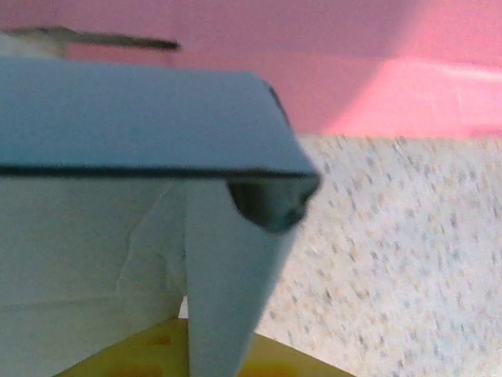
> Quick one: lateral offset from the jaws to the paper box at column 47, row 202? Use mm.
left 40 millimeters
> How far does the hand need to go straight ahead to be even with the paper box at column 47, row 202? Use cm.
2.8 centimeters
